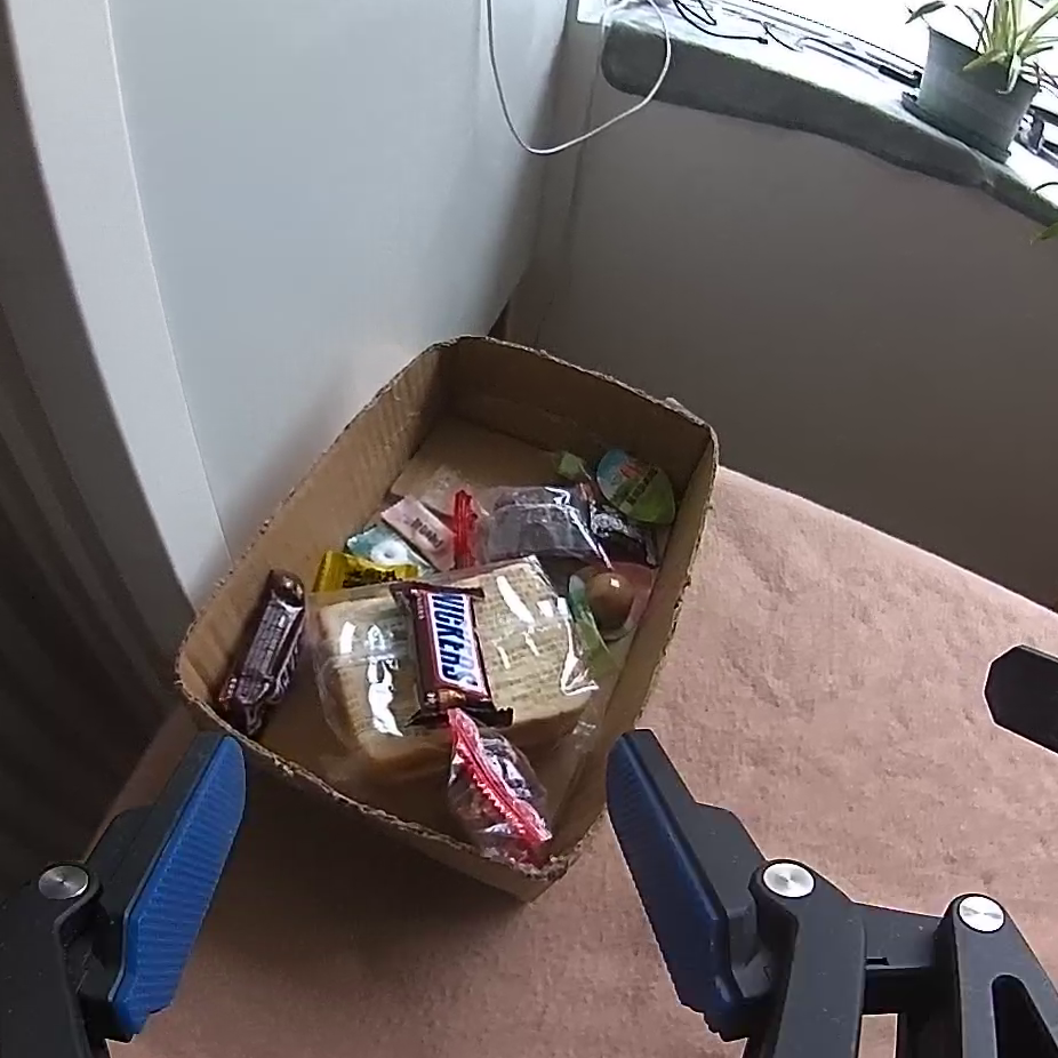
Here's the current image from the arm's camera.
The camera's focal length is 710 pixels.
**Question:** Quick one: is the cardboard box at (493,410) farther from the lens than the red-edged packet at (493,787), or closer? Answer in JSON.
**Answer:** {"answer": "farther"}

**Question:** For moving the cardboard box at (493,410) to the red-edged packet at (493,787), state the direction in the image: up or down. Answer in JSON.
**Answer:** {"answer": "down"}

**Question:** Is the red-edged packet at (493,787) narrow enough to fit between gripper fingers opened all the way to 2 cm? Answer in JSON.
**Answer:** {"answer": false}

